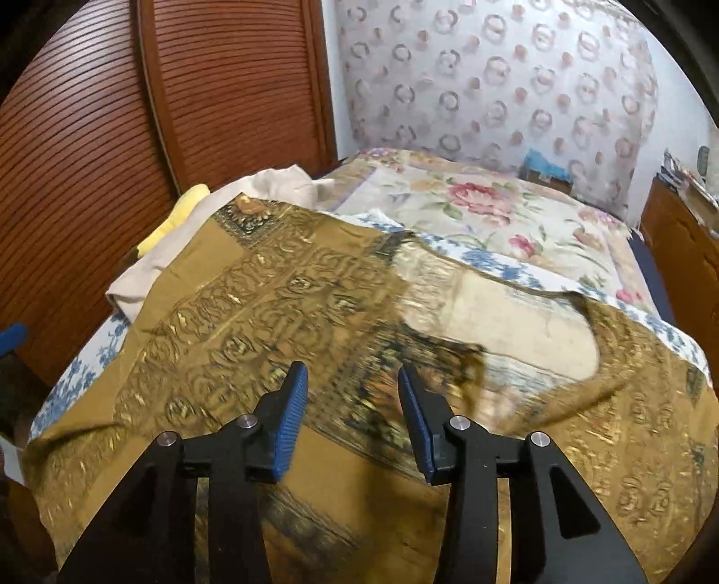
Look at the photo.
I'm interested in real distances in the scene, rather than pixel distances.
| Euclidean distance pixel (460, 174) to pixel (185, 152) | 1067 millimeters |
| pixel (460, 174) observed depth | 1074 millimeters |
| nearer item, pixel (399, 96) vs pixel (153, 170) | Pixel (153, 170) |
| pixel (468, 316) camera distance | 193 millimeters |
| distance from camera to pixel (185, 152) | 587 millimeters |
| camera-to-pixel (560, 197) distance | 924 millimeters |
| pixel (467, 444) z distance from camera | 64 millimeters |
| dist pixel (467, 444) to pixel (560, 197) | 1339 millimeters |
